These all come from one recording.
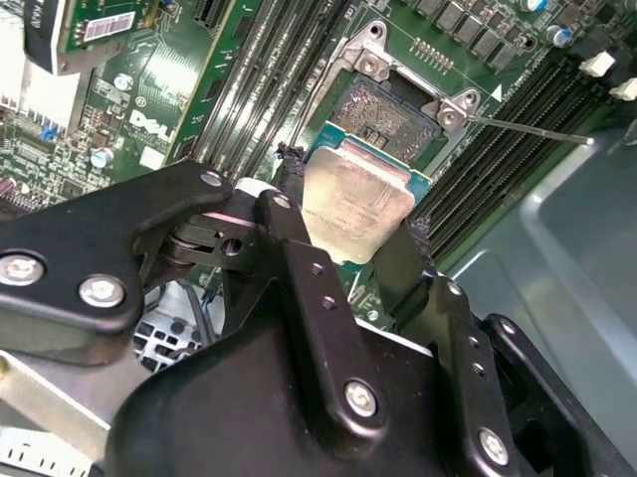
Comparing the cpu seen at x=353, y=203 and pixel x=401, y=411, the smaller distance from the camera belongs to pixel x=401, y=411.
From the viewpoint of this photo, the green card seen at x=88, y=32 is 0.12 meters away.
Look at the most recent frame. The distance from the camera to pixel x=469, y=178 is 0.21 meters.
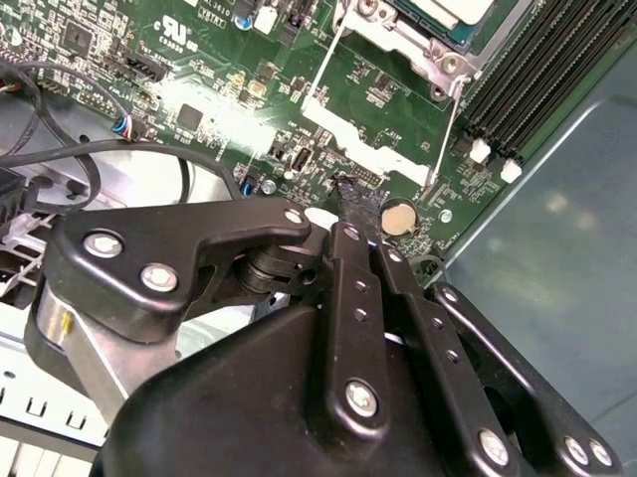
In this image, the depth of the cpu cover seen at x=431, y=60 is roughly 0.18 meters.
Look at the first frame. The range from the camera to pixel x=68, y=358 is 0.06 meters.
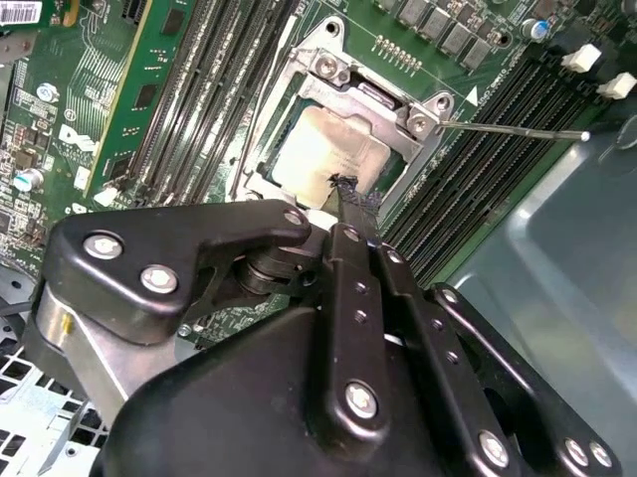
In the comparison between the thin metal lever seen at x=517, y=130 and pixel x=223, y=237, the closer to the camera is pixel x=223, y=237.
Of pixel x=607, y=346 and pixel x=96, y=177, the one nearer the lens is pixel x=607, y=346.
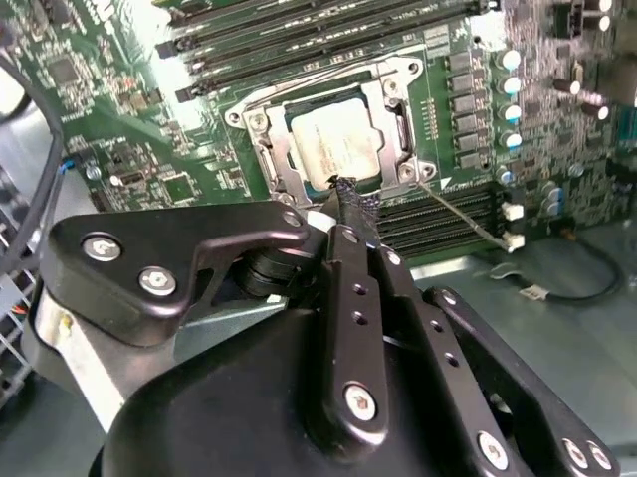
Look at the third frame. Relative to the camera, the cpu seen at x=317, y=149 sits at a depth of 0.17 meters.
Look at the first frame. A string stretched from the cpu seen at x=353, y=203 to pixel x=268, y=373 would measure 0.09 meters.
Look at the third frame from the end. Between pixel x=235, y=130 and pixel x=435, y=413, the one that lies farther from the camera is pixel x=235, y=130.
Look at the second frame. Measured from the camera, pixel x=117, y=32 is 0.18 meters away.
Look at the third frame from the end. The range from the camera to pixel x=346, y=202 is 0.15 meters.
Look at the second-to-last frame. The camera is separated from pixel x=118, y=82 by 0.17 meters.
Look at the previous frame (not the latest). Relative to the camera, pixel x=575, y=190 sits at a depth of 0.17 meters.
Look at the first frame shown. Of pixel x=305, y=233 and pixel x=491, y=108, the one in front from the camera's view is pixel x=305, y=233.
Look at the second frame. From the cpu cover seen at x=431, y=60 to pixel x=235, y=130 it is 0.10 meters.
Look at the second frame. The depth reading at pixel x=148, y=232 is 0.08 meters.
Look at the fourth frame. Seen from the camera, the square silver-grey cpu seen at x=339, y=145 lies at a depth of 0.20 meters.
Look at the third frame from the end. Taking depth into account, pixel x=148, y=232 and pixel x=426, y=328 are 0.06 meters apart.
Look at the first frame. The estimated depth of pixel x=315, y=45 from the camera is 0.18 meters.
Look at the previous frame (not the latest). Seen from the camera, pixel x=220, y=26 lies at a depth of 0.15 meters.
